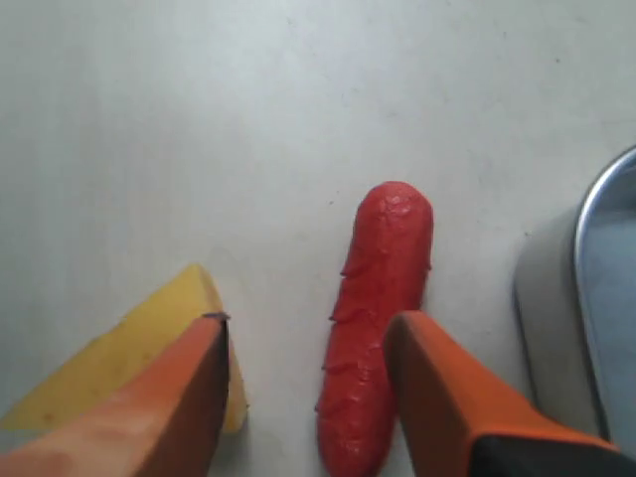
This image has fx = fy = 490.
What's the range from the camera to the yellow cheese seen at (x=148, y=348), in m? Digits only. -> 0.146
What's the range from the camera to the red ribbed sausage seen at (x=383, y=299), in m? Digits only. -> 0.155
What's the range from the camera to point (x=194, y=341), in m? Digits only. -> 0.097
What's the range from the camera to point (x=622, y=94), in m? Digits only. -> 0.204
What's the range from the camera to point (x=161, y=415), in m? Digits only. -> 0.073
